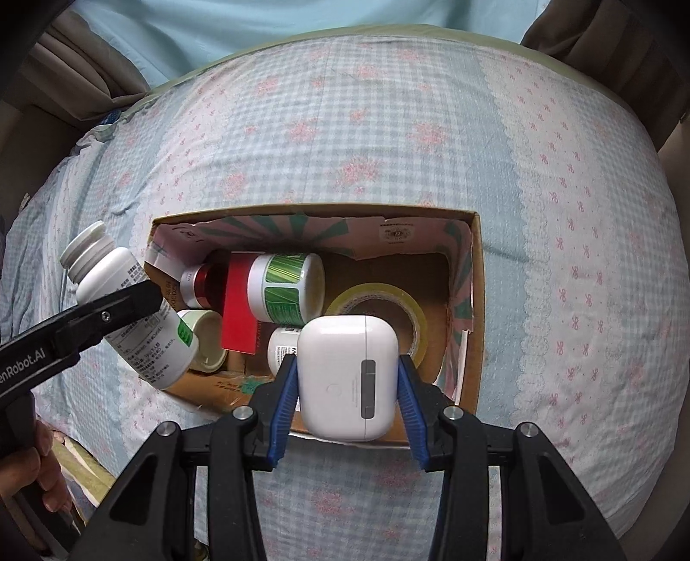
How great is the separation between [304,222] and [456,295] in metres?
0.143

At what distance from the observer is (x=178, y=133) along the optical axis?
362mm

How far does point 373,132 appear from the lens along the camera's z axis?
28.7 cm

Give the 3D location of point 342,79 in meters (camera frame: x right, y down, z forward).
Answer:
(-0.005, -0.329, 0.305)

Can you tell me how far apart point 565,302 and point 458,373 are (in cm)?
18.6

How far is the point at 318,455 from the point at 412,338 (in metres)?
0.168

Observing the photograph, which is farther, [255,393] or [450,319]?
[450,319]

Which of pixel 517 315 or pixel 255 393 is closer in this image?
pixel 255 393

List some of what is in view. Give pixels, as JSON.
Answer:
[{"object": "tape roll", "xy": [379, 311]}]

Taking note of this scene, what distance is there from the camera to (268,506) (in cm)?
25.4

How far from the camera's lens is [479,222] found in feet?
0.532

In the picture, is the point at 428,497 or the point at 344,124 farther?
the point at 344,124

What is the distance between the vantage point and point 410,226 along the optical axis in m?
0.196

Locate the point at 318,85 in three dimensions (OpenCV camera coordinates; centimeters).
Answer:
(-4.1, -32.3, 31.3)

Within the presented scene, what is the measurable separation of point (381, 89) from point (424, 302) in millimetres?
305

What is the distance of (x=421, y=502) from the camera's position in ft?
0.745

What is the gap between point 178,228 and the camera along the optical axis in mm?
236

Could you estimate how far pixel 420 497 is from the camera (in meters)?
0.229
